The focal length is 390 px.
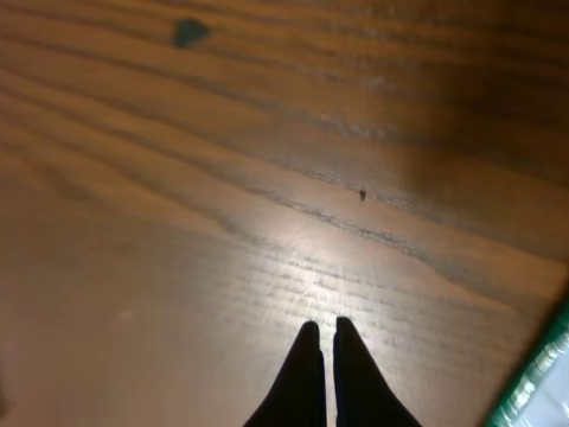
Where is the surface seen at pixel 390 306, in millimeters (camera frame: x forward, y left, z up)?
(148, -42, -36)

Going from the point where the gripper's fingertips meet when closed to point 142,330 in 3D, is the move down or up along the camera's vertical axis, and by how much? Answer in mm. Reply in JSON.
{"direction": "down", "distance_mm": 24}

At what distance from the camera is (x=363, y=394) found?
60mm

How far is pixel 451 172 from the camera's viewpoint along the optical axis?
0.416ft

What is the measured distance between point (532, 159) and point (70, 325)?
0.231 metres

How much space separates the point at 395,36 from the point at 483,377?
5.12 inches

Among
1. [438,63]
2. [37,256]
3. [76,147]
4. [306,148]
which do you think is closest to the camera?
[438,63]

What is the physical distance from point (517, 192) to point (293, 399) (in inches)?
4.08

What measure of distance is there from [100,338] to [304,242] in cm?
13.1

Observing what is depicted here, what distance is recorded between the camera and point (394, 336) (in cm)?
15.1

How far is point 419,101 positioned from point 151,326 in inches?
6.32

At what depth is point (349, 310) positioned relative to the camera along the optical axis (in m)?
0.155

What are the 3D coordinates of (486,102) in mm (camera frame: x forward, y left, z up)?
(117, -65, 36)

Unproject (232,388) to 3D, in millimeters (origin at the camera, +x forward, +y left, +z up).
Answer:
(188, 24, -84)

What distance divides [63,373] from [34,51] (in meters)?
0.171

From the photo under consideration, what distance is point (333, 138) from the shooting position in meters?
0.138

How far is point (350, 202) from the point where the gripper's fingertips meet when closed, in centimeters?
6.4

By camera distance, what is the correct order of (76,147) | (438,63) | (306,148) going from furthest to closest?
(76,147) > (306,148) > (438,63)

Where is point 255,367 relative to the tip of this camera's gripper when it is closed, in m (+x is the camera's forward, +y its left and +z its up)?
(0.085, 0.021, -0.037)

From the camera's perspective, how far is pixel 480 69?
11.5 centimetres

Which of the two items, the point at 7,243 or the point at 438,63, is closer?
the point at 438,63

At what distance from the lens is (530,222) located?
12.2 cm

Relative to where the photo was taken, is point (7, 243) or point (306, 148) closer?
point (306, 148)

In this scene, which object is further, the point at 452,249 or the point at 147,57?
the point at 147,57

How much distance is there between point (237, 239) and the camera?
0.164 m

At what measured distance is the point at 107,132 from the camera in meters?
0.172

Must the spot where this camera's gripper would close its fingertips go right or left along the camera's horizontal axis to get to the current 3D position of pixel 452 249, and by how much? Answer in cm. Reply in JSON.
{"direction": "right", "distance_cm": 5.2}
